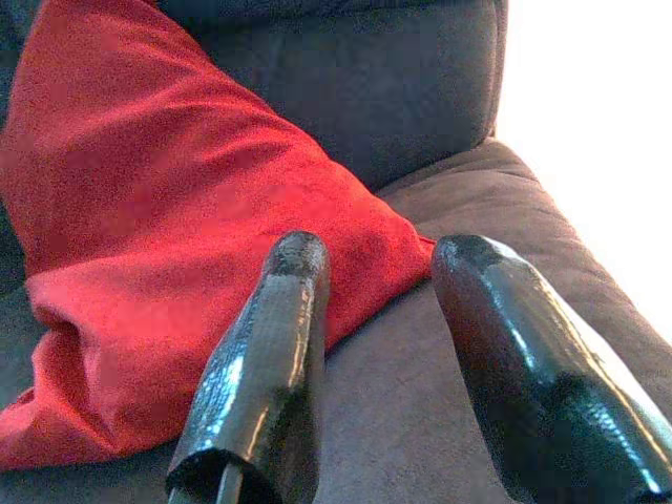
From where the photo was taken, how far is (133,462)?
30.9 centimetres

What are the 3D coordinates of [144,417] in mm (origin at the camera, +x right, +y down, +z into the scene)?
(-135, 120, 296)

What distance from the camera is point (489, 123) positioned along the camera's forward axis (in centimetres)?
55.0

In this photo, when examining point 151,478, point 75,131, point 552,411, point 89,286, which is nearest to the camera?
point 552,411

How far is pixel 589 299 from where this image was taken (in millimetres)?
279

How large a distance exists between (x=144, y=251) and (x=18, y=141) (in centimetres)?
25.8

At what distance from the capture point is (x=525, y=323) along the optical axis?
0.062 metres

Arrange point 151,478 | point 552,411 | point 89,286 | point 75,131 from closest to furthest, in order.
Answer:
point 552,411 < point 151,478 < point 89,286 < point 75,131

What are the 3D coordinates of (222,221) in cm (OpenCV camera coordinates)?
(-10.2, -2.4, 38.0)

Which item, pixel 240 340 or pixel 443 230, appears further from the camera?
pixel 443 230

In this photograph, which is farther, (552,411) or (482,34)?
(482,34)

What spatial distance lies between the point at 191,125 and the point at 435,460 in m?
0.380

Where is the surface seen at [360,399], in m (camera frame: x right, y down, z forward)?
(0.016, 0.095, 0.263)

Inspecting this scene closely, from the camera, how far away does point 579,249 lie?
34.4 centimetres

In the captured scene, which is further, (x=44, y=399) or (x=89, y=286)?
(x=89, y=286)

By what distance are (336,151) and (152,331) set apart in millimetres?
310

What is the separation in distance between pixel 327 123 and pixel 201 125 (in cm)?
15.9

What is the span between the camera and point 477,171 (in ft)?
1.599

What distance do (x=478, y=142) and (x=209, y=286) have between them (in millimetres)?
396

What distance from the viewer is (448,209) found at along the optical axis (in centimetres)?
42.1

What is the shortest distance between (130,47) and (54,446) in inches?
16.21

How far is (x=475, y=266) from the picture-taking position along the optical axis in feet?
0.253

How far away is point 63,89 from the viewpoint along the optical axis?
487 mm
